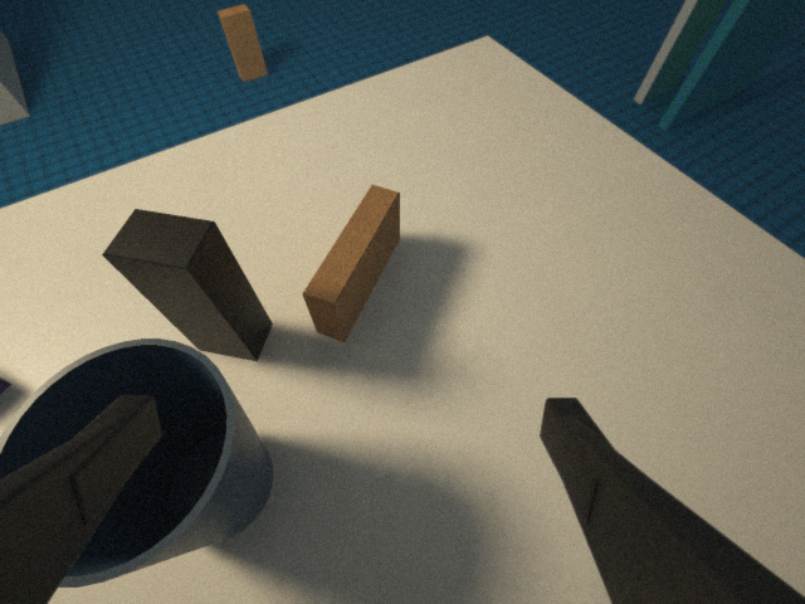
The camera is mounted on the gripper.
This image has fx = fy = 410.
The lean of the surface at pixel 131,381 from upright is 7 deg.
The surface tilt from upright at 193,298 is 0 deg.
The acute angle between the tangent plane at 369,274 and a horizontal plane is 90 deg.
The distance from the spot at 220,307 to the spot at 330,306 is 6.1 cm.
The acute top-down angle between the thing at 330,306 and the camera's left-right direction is 68 deg.
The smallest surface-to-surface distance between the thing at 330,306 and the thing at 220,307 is 3.3 cm.
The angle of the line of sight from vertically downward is 31 deg.
